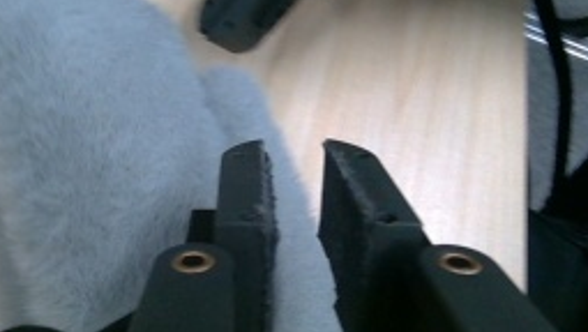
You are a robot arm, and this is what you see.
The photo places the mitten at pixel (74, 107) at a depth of 5.3 in.
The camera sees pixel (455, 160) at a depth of 9.8 in.
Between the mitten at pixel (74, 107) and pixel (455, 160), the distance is 7.1 in.
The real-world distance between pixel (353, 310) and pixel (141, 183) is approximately 2.7 in.
